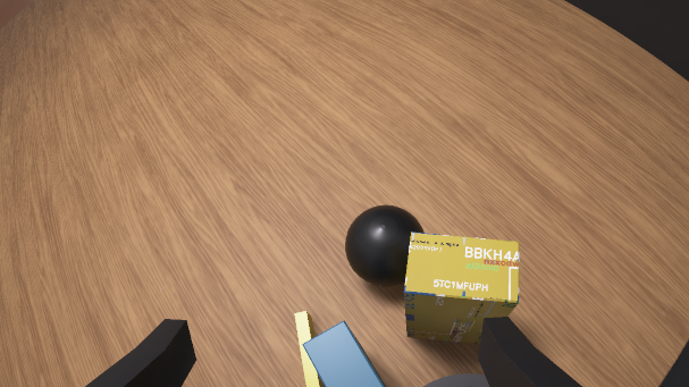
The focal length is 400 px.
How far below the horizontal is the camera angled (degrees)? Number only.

56

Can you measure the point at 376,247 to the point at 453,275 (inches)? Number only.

3

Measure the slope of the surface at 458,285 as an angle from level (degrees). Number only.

0

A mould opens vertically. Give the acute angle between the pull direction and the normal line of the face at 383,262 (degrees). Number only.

48

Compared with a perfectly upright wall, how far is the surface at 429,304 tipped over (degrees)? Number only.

0

